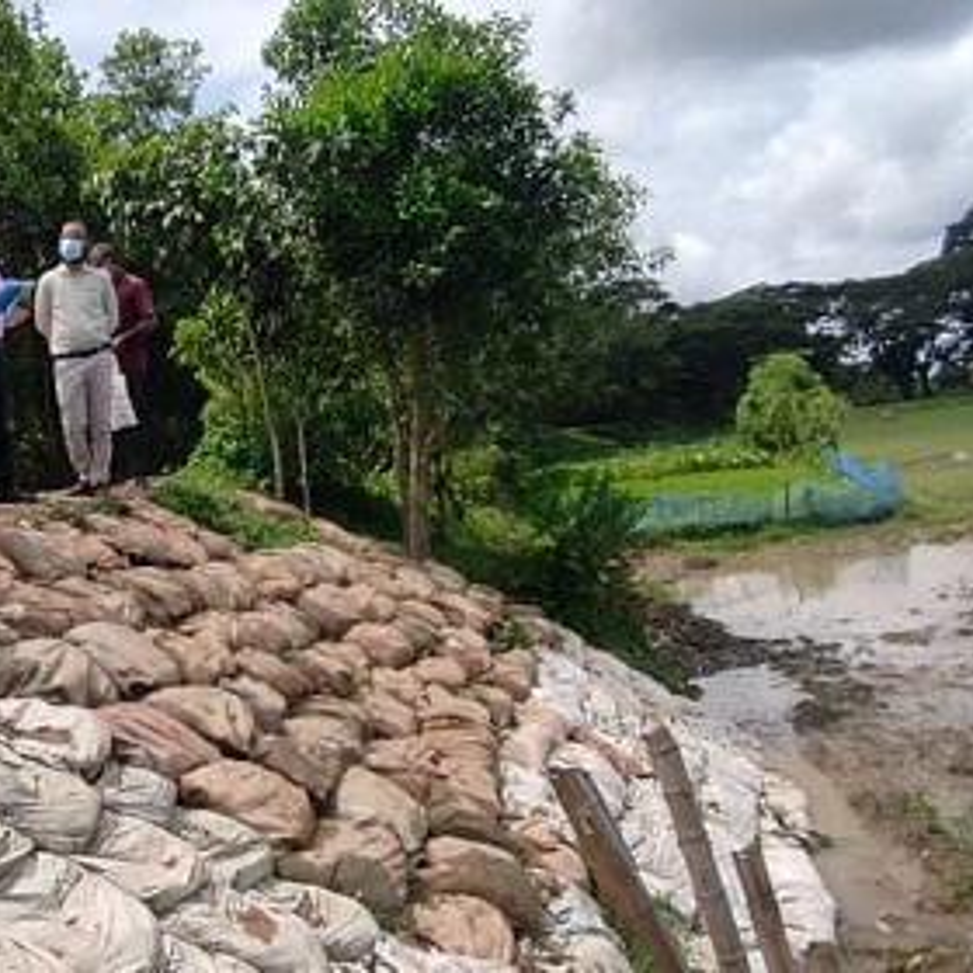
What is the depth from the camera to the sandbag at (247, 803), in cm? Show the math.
Edges: (185, 773), (311, 837)
Real span parallel to the image plane ≈ 40.2 cm
Span in pixels = √((311 - 185)² + (837 - 773)²) = 141 px
Focal length ≈ 1450 px
Distance from the camera = focal length · real span / span in pixels = 1450 · 40.2 / 141 = 413.4 cm
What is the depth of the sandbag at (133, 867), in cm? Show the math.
Edges: (101, 815), (205, 884)
Real span parallel to the image plane ≈ 30.8 cm
Span in pixels = √((205 - 101)² + (884 - 815)²) = 125 px
Distance from the camera = focal length · real span / span in pixels = 1450 · 30.8 / 125 = 357.3 cm
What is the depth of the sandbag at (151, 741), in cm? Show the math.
Edges: (96, 709), (221, 758)
Real span parallel to the image plane ≈ 38.6 cm
Span in pixels = √((221 - 96)² + (758 - 709)²) = 134 px
Distance from the camera = focal length · real span / span in pixels = 1450 · 38.6 / 134 = 417.7 cm
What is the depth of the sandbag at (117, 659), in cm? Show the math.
Edges: (64, 635), (181, 680)
Real span parallel to the image plane ≈ 39.5 cm
Span in pixels = √((181 - 64)² + (680 - 635)²) = 125 px
Distance from the camera = focal length · real span / span in pixels = 1450 · 39.5 / 125 = 458.2 cm
